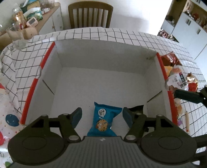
In this photo, of the tabletop at pixel x=161, y=42 and the cardboard box at pixel x=103, y=80, the one closer to the camera is the cardboard box.
Measured point to point, the chair at pixel x=88, y=17 and the tabletop at pixel x=161, y=42 are 778 mm apart.
A string stretched from pixel x=40, y=79 to the cardboard box at pixel x=103, y=80 would measure 169 mm.
The segment joining the sideboard at pixel x=49, y=22 and the cookie packet at pixel x=103, y=122 has a length of 703 mm.
